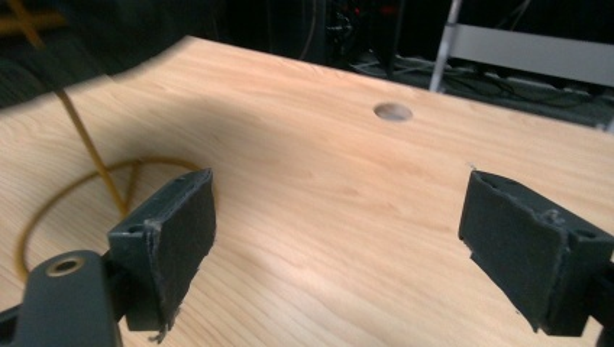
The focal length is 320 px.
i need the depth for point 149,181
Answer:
12.4 inches
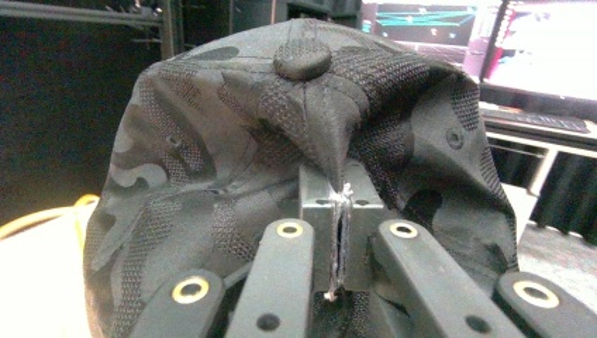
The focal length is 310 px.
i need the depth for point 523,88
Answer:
53.2 inches
